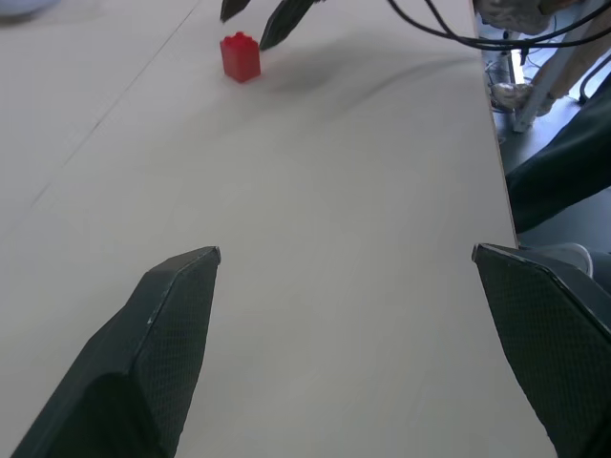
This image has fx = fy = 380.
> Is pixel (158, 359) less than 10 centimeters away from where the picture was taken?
Yes.
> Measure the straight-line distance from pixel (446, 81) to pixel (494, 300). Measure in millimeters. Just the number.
362
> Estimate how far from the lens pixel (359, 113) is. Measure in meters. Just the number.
0.37
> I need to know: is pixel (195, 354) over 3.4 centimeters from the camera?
Yes.
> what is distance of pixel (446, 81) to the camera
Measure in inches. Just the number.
15
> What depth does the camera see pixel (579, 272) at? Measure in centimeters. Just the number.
7
